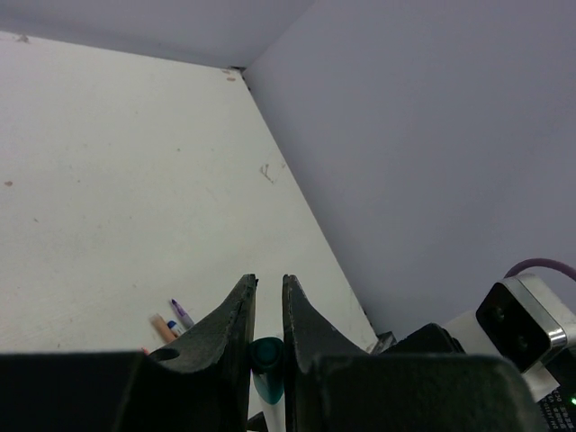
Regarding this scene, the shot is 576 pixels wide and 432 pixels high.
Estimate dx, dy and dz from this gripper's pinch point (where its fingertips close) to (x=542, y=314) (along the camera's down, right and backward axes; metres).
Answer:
(0.024, 0.135, -0.028)

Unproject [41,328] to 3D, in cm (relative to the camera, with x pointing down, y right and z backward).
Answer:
(10.9, -25.0, -34.4)

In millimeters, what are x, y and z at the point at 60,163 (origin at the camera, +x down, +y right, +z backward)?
(-68, -286, -426)

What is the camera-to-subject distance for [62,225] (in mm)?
398

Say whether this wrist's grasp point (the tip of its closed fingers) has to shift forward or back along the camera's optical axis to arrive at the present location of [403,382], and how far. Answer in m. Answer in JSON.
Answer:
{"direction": "back", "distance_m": 0.116}

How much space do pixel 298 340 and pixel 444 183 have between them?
689 mm

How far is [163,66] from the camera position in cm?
63.4

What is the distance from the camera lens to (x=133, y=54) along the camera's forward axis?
59.1 cm

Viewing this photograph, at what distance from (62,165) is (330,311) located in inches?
20.55

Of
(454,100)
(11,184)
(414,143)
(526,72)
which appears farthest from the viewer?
(414,143)

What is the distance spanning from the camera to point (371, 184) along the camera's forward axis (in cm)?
77.0

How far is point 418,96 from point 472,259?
1.113 feet

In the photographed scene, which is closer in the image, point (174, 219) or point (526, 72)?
point (174, 219)

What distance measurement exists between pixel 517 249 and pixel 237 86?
26.16 inches

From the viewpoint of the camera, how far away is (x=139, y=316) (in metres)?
0.422

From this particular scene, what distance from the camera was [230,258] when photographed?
1.860 feet

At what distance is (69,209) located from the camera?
1.350 feet

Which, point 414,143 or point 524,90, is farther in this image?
point 414,143

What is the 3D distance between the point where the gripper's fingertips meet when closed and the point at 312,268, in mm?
579

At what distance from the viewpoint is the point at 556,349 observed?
0.170 metres

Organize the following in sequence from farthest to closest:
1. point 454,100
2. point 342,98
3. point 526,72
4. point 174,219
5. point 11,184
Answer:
point 342,98, point 454,100, point 526,72, point 174,219, point 11,184

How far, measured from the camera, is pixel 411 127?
2.301ft

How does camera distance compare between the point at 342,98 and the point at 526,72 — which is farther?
the point at 342,98

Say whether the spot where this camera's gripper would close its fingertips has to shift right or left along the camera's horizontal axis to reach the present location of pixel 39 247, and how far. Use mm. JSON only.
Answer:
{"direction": "left", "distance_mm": 265}

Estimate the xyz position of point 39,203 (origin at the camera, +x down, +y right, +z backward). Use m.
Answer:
(-0.017, -0.286, -0.389)

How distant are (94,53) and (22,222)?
30.4 centimetres

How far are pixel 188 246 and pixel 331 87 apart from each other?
0.479 meters
